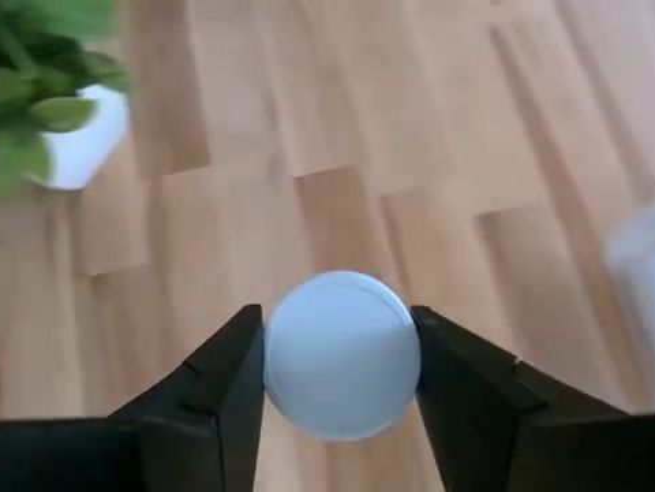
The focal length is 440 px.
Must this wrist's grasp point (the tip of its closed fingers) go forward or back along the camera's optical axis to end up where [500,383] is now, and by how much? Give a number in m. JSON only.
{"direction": "back", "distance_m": 0.042}

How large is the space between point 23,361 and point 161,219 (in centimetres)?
10.3

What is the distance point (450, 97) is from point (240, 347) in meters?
0.222

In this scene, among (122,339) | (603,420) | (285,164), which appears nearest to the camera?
(603,420)

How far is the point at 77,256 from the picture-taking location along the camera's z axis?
234 mm

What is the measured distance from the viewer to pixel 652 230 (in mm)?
236

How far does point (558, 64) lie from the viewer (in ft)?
0.860

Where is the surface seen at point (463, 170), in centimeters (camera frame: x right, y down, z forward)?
(7.4, -4.1, 24.7)

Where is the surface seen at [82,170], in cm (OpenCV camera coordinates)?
(-13.5, -4.2, 23.5)

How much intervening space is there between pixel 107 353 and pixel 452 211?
0.196m

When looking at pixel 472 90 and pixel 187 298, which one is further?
pixel 472 90

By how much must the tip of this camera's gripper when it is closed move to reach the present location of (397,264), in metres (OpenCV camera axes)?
(0.032, -0.009, 0.125)

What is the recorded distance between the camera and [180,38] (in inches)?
10.59

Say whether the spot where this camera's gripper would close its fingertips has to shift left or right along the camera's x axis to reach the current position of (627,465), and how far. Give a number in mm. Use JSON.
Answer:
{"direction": "right", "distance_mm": 25}

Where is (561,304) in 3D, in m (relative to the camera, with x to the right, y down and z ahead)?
(0.118, 0.029, 0.230)

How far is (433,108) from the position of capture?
0.256 metres

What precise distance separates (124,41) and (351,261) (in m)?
0.197

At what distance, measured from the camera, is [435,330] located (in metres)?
0.091

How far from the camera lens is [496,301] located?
23.0 centimetres

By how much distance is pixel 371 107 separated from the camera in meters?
0.256

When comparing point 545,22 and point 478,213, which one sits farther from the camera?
point 545,22

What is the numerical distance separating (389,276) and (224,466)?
176mm

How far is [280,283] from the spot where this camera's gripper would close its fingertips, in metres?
0.125

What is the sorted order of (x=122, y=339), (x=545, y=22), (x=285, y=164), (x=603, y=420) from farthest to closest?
(x=545, y=22) → (x=285, y=164) → (x=122, y=339) → (x=603, y=420)

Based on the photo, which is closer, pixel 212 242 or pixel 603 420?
pixel 603 420

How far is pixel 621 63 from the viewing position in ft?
0.860

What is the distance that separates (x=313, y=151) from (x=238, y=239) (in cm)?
6.5
